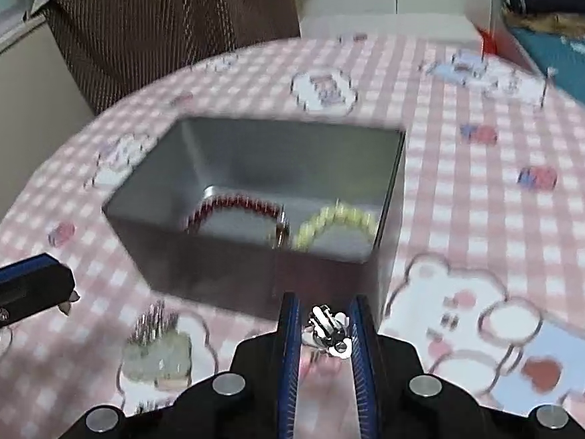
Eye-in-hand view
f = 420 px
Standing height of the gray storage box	67 millimetres
